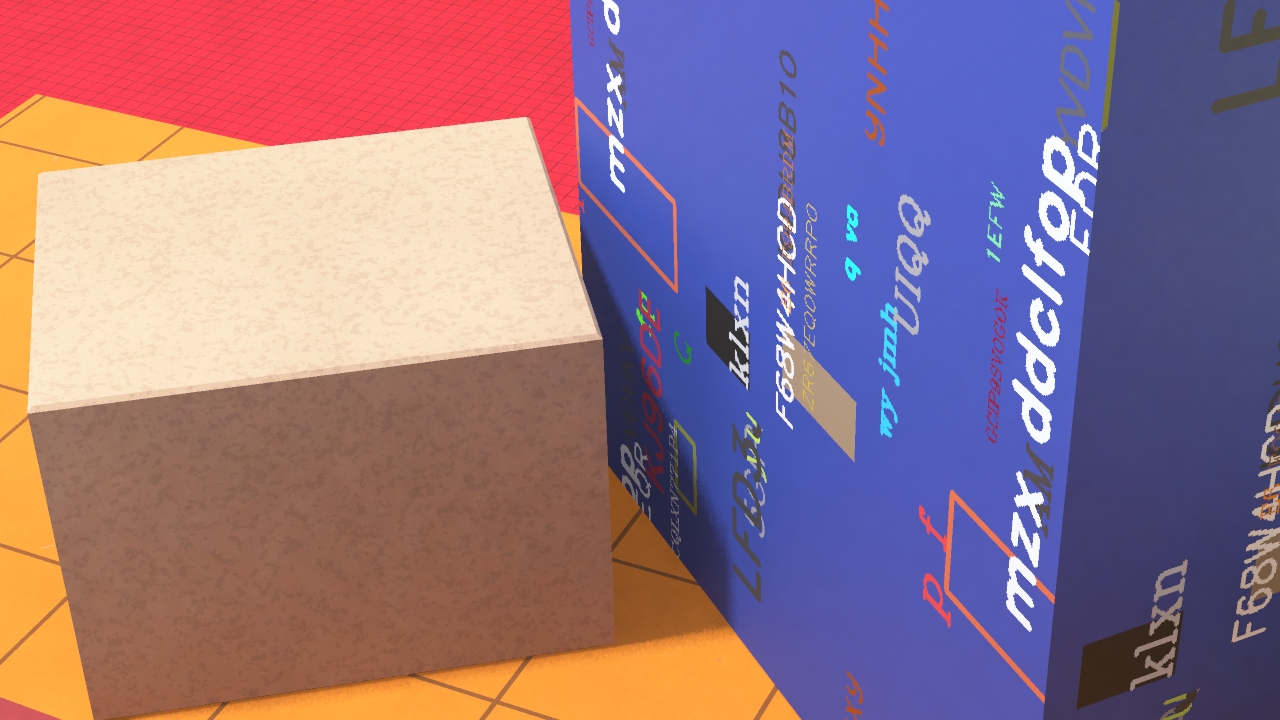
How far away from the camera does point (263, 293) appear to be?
0.390 meters

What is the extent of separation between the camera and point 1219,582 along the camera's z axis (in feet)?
1.031

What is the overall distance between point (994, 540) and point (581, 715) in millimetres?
112

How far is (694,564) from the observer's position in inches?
16.81

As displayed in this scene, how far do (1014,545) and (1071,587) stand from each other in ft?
0.034

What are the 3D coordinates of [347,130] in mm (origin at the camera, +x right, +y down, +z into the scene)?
(-281, -221, 2202)

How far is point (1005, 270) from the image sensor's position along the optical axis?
0.291m

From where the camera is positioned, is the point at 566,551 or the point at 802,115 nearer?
the point at 802,115

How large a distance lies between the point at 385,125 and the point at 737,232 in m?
1.871

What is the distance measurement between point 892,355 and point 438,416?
8.8 centimetres

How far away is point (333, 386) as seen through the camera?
372mm

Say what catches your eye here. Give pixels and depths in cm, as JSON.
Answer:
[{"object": "box", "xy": [318, 415], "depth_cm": 37.5}]

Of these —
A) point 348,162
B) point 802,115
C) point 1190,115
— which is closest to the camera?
point 1190,115

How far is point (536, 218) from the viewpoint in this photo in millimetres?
409

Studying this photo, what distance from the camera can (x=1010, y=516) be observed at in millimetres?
306

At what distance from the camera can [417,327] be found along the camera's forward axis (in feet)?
1.248

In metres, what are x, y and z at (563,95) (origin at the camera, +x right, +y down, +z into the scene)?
(-0.075, -0.260, 2.250)

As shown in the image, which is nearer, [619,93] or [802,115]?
[802,115]
